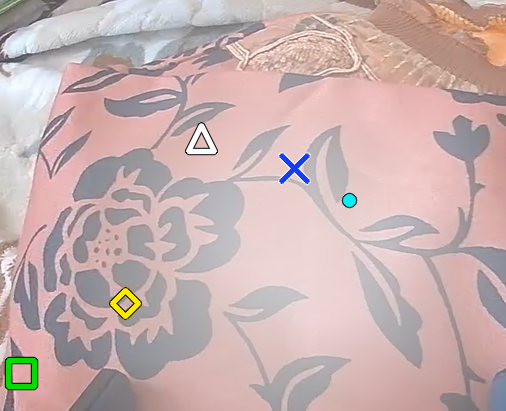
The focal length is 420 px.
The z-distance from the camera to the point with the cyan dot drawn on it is 12.8 centimetres.
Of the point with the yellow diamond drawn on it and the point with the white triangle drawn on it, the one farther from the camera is the point with the white triangle drawn on it.
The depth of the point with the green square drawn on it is 11.9 centimetres.
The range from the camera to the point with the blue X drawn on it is 13.8 centimetres.
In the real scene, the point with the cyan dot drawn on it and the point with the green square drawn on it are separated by 12.5 centimetres, point to point.
